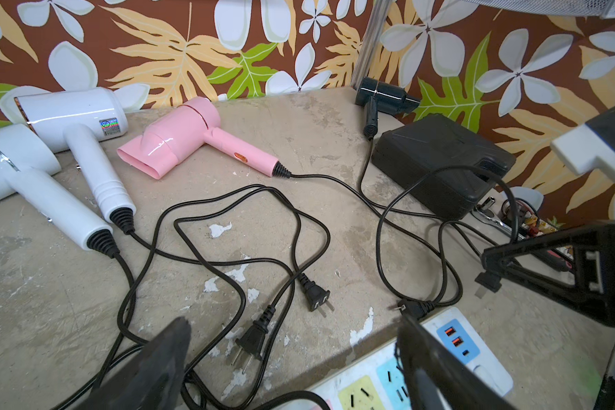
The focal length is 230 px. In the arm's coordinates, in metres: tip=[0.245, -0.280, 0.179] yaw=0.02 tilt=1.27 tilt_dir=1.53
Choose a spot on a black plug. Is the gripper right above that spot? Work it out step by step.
Black plug: pixel (250, 343)
Where the gripper would land: (263, 398)
Gap right in the picture: about -0.017 m
Gap up in the picture: about 0.036 m
Picture right, in the arm's axes = (cos(yaw), sin(yaw)) = (cos(0.02), sin(0.02)) = (1.000, 0.020)
Picture up, in the arm's axes = (-sin(yaw), cos(yaw)) = (-0.020, 1.000)
Move = gap right * picture right + gap up * picture up = -0.017 * (1.000, 0.020) + 0.036 * (-0.020, 1.000) = (-0.018, 0.036) m
Goal = tip + move = (0.245, -0.280) + (-0.018, 0.036) = (0.227, -0.244) m
Length of the move = sqrt((-0.018)^2 + 0.036^2) = 0.040 m
Lined up (within 0.02 m)? 0.040 >= 0.02, so no
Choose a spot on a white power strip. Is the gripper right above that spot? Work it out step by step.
White power strip: pixel (368, 386)
Where the gripper would land: (263, 398)
Gap right in the picture: about 0.089 m
Gap up in the picture: about 0.005 m
Picture right, in the arm's axes = (cos(yaw), sin(yaw)) = (cos(0.02), sin(0.02)) = (1.000, 0.020)
Picture up, in the arm's axes = (-sin(yaw), cos(yaw)) = (-0.020, 1.000)
Move = gap right * picture right + gap up * picture up = 0.089 * (1.000, 0.020) + 0.005 * (-0.020, 1.000) = (0.089, 0.007) m
Goal = tip + move = (0.245, -0.280) + (0.089, 0.007) = (0.334, -0.273) m
Length of the move = sqrt(0.089^2 + 0.007^2) = 0.089 m
Lined up (within 0.02 m)? 0.089 >= 0.02, so no
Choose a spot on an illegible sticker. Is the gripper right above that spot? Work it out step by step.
Illegible sticker: pixel (110, 125)
Where the gripper would land: (263, 398)
Gap right in the picture: about -0.277 m
Gap up in the picture: about 0.309 m
Picture right, in the arm's axes = (cos(yaw), sin(yaw)) = (cos(0.02), sin(0.02)) = (1.000, 0.020)
Picture up, in the arm's axes = (-sin(yaw), cos(yaw)) = (-0.020, 1.000)
Move = gap right * picture right + gap up * picture up = -0.277 * (1.000, 0.020) + 0.309 * (-0.020, 1.000) = (-0.283, 0.303) m
Goal = tip + move = (0.245, -0.280) + (-0.283, 0.303) = (-0.038, 0.023) m
Length of the move = sqrt((-0.283)^2 + 0.303^2) = 0.415 m
Lined up (within 0.02 m)? 0.415 >= 0.02, so no
